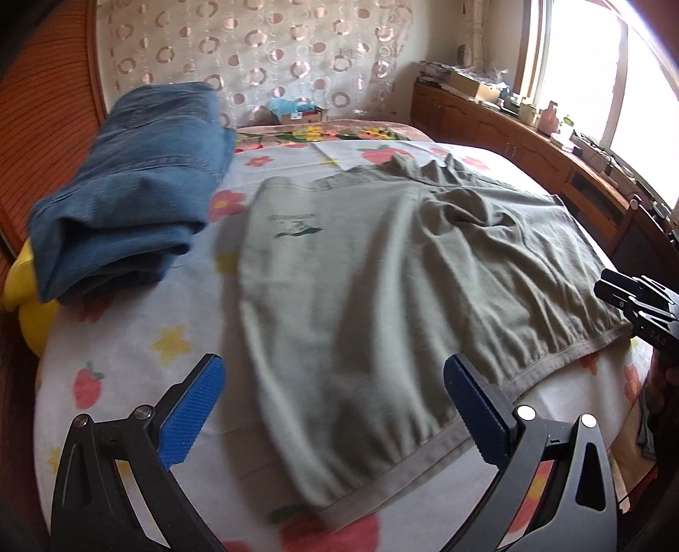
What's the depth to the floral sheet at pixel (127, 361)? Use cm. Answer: I'd say 12.6 centimetres.
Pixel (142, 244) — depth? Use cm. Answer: About 12.4 centimetres from the camera.
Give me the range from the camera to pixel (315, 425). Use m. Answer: I'd say 0.110 metres.
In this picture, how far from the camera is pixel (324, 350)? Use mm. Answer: 136 millimetres, roughly.
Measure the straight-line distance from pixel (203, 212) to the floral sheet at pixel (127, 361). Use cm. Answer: roughly 11.0 centimetres
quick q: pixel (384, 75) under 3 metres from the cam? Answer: yep
